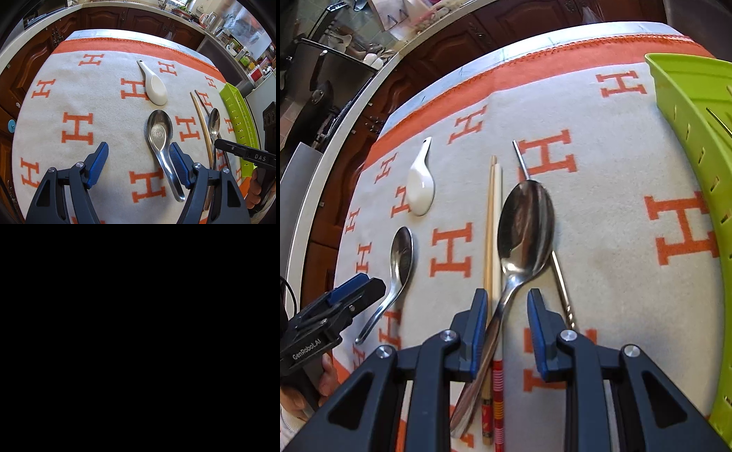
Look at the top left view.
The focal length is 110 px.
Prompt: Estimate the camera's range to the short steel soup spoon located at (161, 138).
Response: 0.144 m

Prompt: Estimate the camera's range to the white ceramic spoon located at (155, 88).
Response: 0.169 m

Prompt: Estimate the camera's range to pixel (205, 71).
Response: 0.301 m

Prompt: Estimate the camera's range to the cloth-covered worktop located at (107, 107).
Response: 0.149 m

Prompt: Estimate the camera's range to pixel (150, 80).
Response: 0.171 m

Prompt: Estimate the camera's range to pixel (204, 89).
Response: 0.238 m

